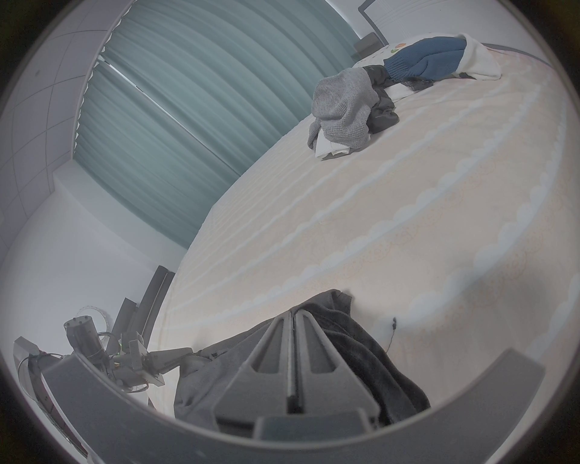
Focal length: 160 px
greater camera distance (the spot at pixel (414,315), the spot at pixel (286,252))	The spot at pixel (286,252).
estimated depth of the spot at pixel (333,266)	151 millimeters.
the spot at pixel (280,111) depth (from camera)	1127 millimeters.
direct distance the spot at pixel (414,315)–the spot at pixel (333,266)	84 millimeters.
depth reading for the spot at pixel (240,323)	193 millimeters.
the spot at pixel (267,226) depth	303 millimeters.
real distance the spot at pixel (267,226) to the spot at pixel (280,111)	1314 millimeters.
